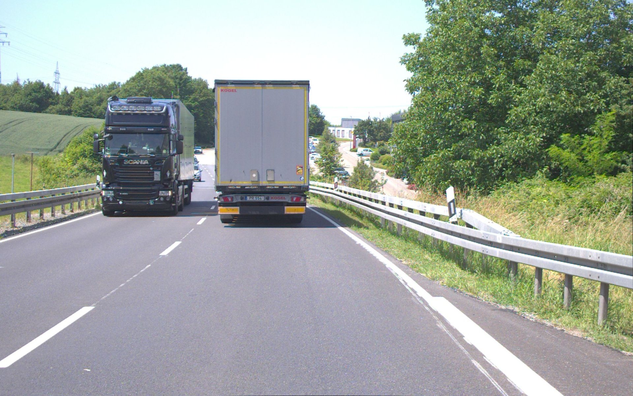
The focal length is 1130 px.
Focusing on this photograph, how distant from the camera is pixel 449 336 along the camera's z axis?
10.9 metres

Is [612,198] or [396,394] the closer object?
[396,394]

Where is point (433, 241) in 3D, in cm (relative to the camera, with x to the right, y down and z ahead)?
(243, 97, 2308)

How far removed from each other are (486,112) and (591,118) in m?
4.64

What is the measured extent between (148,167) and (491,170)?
14.1 metres

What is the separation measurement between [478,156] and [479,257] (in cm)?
2983

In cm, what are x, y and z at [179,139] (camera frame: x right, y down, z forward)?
(-478, -193, 3993)

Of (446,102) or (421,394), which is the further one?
(446,102)

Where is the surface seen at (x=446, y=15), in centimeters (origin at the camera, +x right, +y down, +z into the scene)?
(561, -753, 4795)

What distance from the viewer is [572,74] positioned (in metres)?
44.6

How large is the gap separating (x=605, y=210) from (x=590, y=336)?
18.1 meters

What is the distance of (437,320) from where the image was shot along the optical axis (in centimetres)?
1211

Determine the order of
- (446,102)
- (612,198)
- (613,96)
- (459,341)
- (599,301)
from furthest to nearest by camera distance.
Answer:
(446,102)
(613,96)
(612,198)
(599,301)
(459,341)

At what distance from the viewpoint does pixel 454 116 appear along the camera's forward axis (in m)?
45.0

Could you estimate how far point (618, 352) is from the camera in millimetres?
10062

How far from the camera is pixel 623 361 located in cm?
949

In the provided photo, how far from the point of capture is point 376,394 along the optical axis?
8.09 metres

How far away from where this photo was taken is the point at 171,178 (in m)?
38.4

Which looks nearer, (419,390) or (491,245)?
(419,390)

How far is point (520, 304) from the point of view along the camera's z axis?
44.3 feet

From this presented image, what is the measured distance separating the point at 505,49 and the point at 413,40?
4742 mm

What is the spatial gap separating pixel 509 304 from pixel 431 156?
3669cm

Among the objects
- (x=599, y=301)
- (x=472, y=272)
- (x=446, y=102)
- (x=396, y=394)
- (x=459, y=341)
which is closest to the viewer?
(x=396, y=394)
